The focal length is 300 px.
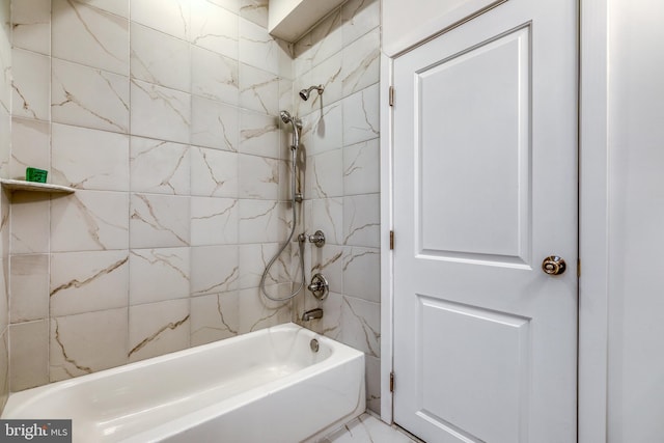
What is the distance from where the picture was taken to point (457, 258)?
1.22 m

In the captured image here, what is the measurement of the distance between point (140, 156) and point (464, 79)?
1.53 metres

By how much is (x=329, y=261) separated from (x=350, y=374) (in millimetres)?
613

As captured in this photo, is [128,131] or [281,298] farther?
[281,298]

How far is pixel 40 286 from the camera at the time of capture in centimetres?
129

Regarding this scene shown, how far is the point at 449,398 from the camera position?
1240mm

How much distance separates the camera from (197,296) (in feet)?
5.53

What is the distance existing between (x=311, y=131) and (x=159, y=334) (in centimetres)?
145

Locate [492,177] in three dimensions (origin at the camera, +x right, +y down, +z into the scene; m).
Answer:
(0.59, -0.16, 1.11)

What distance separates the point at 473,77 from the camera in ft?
3.79

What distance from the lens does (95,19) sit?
140 cm

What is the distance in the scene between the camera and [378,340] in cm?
153

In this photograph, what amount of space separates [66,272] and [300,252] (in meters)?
1.18

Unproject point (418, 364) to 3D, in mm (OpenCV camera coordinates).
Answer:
(392, 648, 1359)

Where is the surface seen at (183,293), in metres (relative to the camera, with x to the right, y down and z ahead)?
(-0.81, 0.39, 1.64)

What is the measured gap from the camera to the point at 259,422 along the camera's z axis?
1.16 m

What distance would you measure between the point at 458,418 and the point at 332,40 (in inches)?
79.8

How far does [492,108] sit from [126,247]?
173 centimetres

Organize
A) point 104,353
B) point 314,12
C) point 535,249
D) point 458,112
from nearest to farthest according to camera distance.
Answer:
point 535,249 < point 458,112 < point 104,353 < point 314,12

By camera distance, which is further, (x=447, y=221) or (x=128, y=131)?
(x=128, y=131)

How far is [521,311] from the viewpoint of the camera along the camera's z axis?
40.6 inches

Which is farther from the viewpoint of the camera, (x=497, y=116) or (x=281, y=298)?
(x=281, y=298)

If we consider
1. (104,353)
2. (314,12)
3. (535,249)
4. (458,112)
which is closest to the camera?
(535,249)
